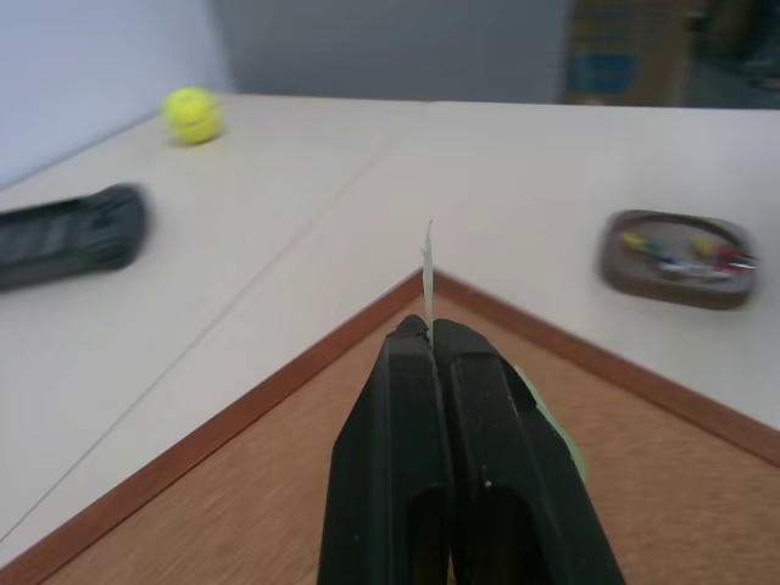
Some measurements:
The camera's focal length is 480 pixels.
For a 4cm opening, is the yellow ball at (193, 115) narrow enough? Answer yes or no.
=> no
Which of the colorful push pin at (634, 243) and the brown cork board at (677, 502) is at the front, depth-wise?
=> the brown cork board
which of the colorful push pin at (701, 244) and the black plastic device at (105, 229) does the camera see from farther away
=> the black plastic device
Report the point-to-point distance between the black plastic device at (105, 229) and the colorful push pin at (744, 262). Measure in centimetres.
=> 47.6cm
